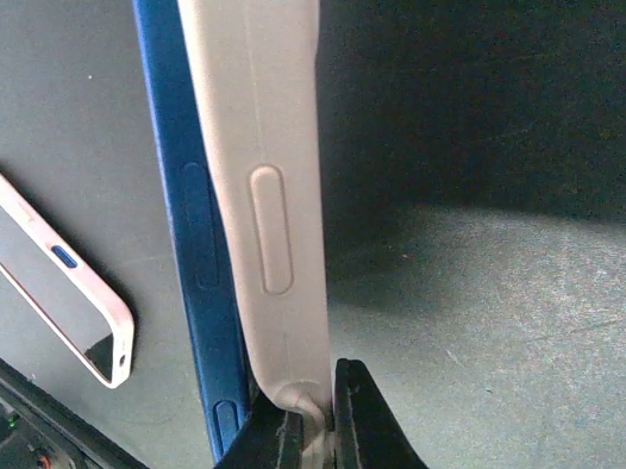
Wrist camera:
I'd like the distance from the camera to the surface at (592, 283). Close to 4.1 inches.
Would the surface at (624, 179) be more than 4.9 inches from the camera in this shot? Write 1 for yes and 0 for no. 0
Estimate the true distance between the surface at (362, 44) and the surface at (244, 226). roughly 3.1 inches
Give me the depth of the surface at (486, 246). 4.5 inches.
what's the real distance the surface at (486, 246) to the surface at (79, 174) It comes to 7.5 inches.
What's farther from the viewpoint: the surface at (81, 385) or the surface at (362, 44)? The surface at (81, 385) is further away.
